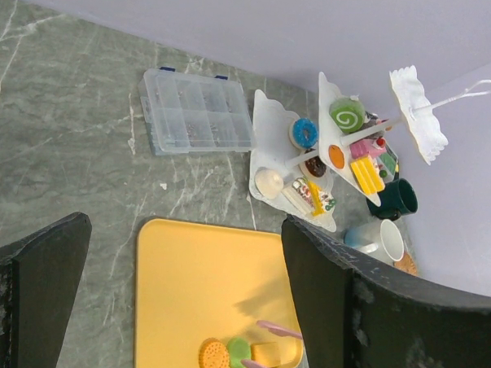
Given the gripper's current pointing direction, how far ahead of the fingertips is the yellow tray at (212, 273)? 14.7 cm
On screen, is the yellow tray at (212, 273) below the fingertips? yes
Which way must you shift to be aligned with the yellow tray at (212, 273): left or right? right
